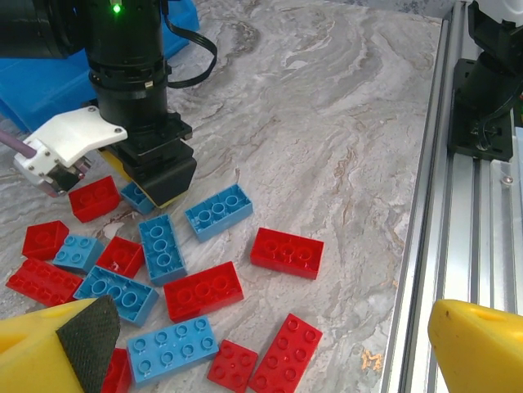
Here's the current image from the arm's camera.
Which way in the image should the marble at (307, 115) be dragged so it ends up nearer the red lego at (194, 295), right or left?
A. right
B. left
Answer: B
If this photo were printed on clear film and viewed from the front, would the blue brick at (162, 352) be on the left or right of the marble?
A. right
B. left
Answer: B
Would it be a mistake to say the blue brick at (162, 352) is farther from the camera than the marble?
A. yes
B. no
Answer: A
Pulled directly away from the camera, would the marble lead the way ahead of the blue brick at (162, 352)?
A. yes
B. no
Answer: A
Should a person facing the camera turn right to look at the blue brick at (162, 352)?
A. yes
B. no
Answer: A
